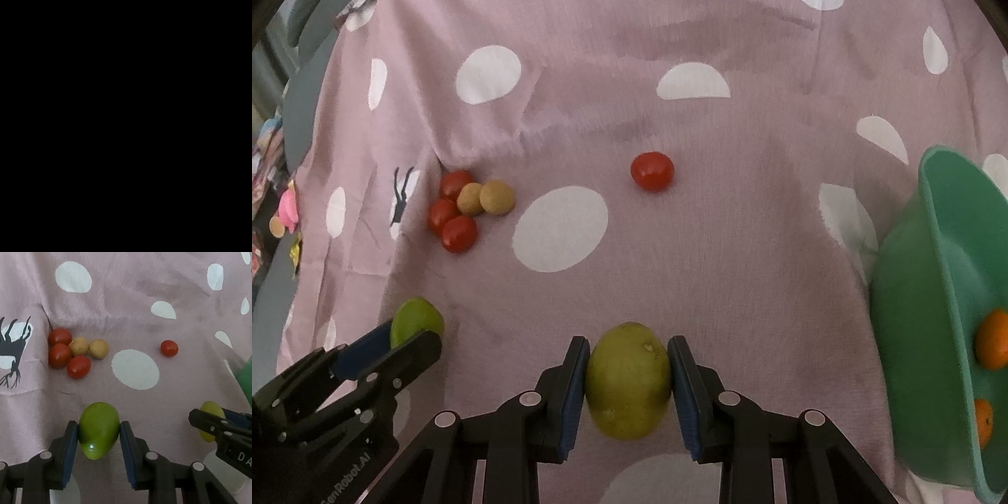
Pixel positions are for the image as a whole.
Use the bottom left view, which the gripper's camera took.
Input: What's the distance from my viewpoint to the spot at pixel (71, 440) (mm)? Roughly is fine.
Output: 88 mm
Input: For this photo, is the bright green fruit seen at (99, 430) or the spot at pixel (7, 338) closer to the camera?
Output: the bright green fruit seen at (99, 430)
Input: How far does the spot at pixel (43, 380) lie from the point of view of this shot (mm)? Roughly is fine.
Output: 134 mm
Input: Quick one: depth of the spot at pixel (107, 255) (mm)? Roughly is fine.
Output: 221 mm
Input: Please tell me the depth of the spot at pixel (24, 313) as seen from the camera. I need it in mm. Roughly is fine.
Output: 179 mm
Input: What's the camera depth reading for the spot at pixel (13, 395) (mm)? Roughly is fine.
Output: 139 mm
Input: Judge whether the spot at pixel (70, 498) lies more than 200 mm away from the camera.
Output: no
